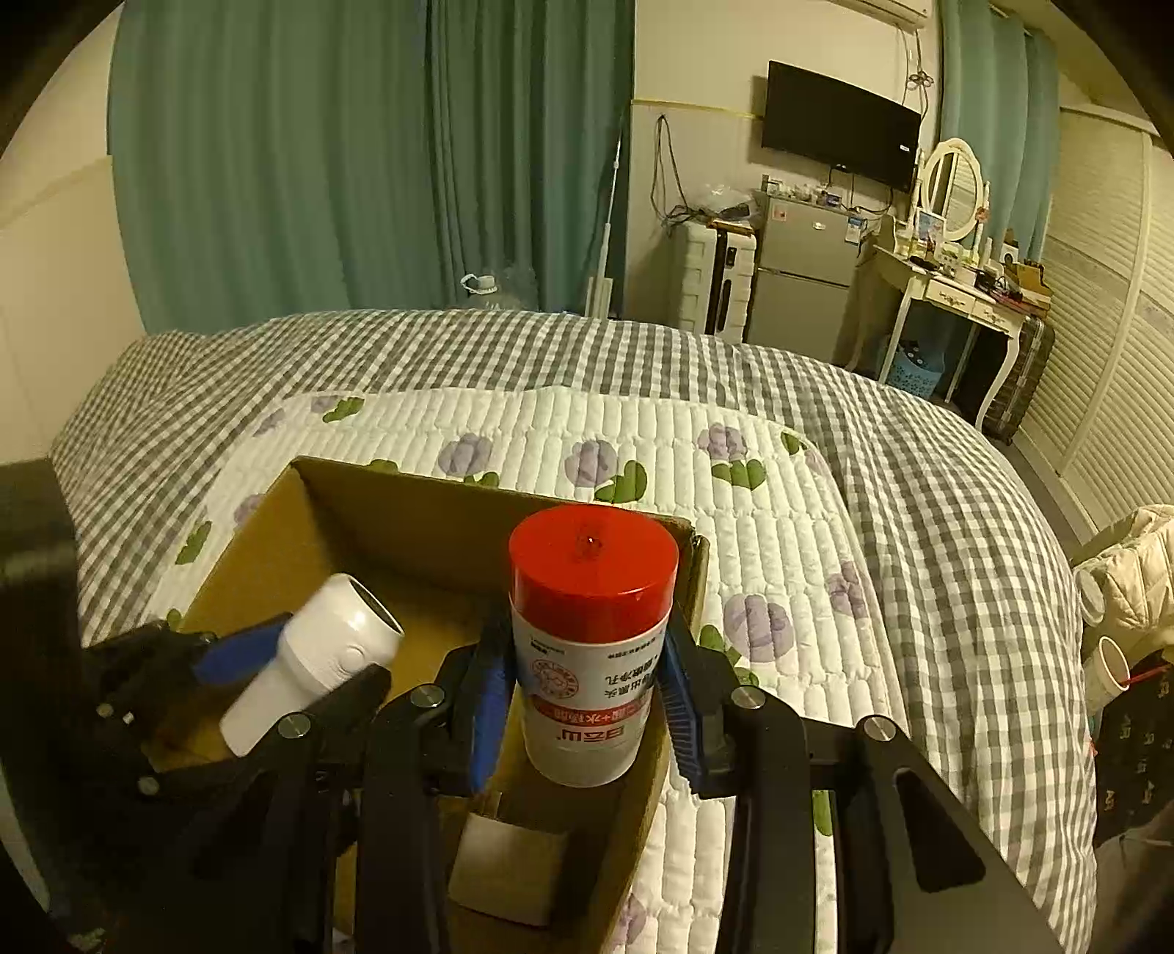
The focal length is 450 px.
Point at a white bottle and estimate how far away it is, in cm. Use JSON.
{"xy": [587, 646], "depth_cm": 8.3}
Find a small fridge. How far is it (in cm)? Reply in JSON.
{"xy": [800, 264], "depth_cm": 142.3}
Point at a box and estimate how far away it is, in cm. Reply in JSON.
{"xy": [396, 506], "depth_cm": 21.5}
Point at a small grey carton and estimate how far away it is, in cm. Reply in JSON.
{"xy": [506, 866], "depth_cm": 15.5}
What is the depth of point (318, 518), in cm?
23.5
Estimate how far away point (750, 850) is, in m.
0.04
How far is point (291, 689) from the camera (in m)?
0.14
